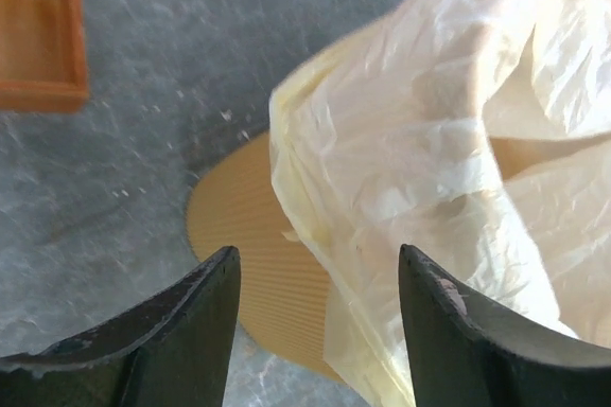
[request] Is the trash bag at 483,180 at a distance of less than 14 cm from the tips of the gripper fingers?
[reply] Yes.
